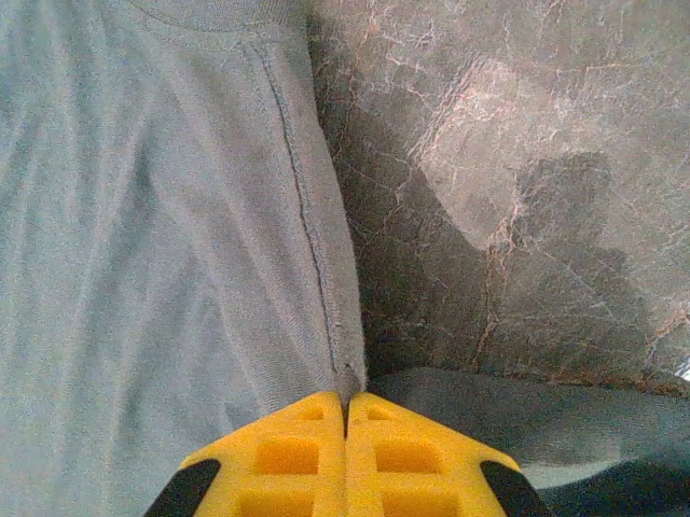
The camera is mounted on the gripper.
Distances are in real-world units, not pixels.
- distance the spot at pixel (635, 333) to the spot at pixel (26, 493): 15.2 inches
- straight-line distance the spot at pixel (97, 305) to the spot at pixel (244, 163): 5.2 inches
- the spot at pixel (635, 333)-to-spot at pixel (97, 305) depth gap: 4.1 inches
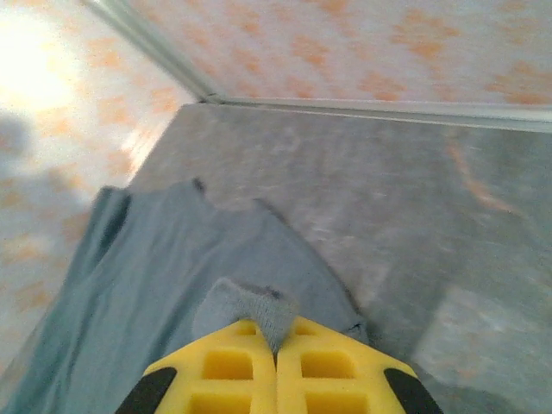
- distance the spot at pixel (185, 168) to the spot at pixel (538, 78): 17.1 inches
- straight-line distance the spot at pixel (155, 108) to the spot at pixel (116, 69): 3.6 inches
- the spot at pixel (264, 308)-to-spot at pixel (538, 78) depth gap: 6.8 inches
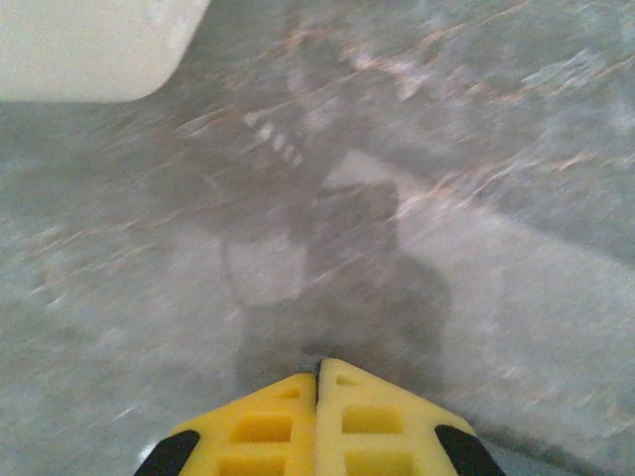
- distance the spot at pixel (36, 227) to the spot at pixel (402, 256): 4.0 inches
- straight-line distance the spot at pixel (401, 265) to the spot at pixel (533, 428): 2.2 inches
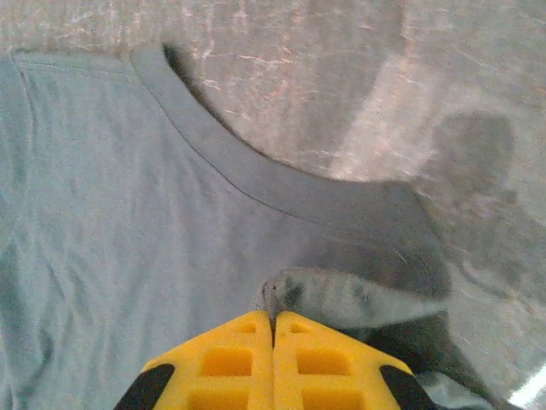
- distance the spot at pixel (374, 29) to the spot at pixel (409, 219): 3.6 inches
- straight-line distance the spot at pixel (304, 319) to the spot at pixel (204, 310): 6.7 inches
